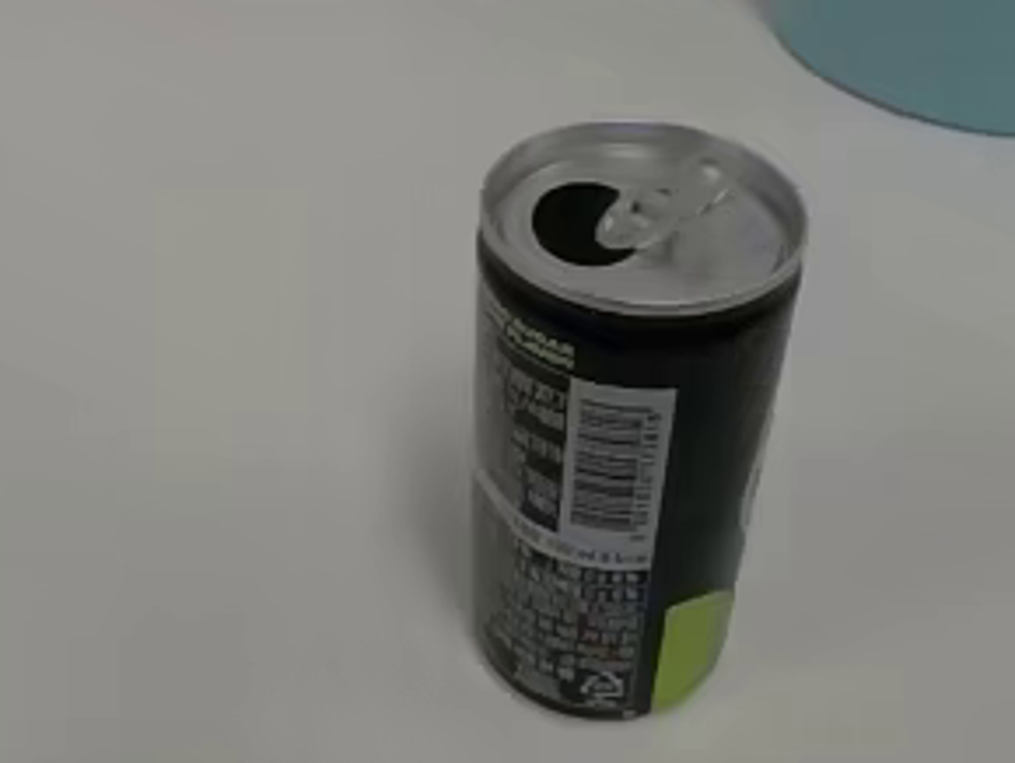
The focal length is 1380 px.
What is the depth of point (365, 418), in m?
0.33
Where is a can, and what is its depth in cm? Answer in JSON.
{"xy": [631, 330], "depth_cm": 20.3}
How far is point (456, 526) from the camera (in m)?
0.30
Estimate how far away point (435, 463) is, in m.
0.32
